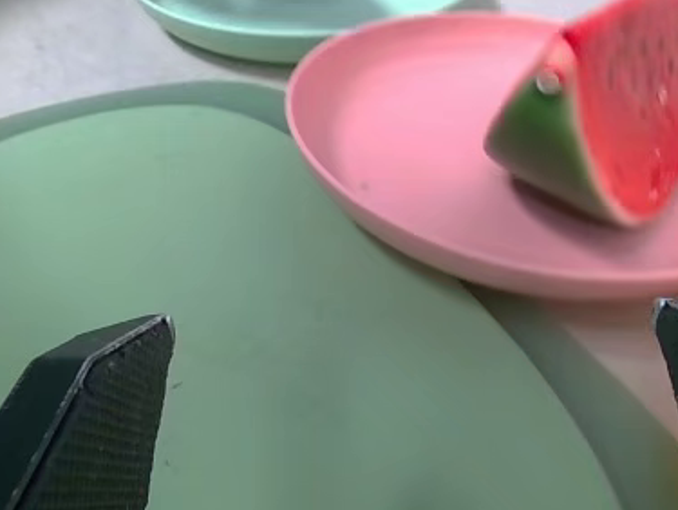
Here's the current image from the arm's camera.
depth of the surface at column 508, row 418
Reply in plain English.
The camera depth at the surface at column 508, row 418 is 19.9 cm.
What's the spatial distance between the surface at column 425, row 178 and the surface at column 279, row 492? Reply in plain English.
Straight-line distance, the surface at column 425, row 178 to the surface at column 279, row 492: 14.4 cm.
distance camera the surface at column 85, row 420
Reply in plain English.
The surface at column 85, row 420 is at a depth of 7.0 cm.
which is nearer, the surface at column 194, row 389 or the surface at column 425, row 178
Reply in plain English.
Comparing the surface at column 194, row 389 with the surface at column 425, row 178, the nearer to the camera is the surface at column 194, row 389.
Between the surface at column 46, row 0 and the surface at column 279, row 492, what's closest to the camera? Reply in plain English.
Between the surface at column 46, row 0 and the surface at column 279, row 492, the one that comes first in depth is the surface at column 279, row 492.
